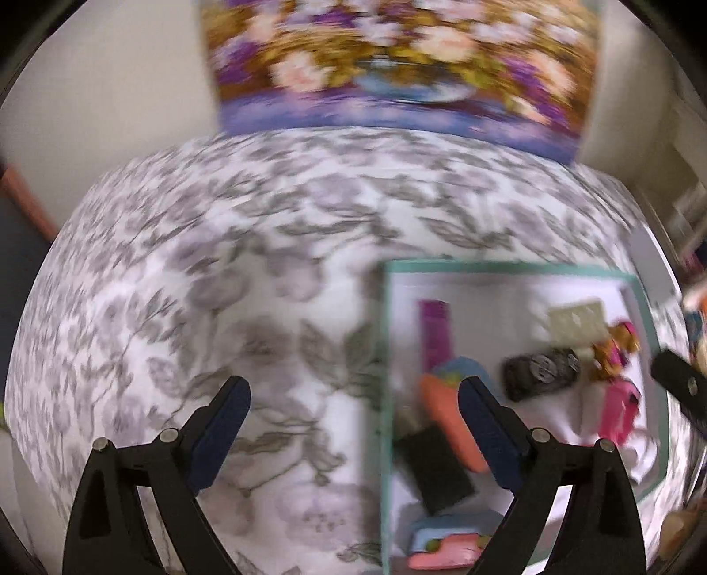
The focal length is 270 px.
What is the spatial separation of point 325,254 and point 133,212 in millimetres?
347

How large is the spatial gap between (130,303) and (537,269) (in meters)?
0.406

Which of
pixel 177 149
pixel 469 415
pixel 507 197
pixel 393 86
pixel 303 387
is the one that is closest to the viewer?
pixel 469 415

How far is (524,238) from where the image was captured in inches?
9.08

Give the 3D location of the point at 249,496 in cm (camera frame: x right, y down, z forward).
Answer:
(-7.4, 13.7, 14.8)

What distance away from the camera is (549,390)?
14.8 centimetres

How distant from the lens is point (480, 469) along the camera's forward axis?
0.394 ft

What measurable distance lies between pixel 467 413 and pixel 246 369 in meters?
0.158

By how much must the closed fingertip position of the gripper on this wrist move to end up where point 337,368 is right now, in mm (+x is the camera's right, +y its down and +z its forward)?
(-10, 11, 59)

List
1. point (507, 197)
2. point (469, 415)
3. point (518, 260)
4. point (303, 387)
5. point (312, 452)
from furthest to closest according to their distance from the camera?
point (507, 197) > point (518, 260) > point (303, 387) > point (312, 452) > point (469, 415)

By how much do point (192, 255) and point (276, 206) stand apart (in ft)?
0.340

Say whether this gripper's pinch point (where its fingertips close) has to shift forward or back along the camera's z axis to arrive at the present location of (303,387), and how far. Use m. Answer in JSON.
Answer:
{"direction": "forward", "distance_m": 0.054}

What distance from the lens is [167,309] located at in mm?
222

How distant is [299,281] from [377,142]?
0.749ft

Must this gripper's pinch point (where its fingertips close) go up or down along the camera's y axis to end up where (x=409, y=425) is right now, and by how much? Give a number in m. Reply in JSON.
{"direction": "down", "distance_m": 0.046}

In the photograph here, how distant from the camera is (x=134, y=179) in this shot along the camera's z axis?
1.190 ft

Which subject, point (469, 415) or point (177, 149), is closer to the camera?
point (469, 415)

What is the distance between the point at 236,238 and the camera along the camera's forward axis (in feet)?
0.827

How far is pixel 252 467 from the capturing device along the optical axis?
158mm

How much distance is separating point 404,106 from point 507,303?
299mm

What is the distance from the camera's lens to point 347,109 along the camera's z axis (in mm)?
318

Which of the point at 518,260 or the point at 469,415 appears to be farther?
the point at 518,260

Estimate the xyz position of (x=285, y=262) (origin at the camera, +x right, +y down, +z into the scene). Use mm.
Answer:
(-59, -36, 233)

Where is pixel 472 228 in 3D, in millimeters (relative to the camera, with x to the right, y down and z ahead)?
(117, -74, 239)

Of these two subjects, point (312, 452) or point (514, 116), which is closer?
point (312, 452)

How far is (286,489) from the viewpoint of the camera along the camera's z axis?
0.151 meters

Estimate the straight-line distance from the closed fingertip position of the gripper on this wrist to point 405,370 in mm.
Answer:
65
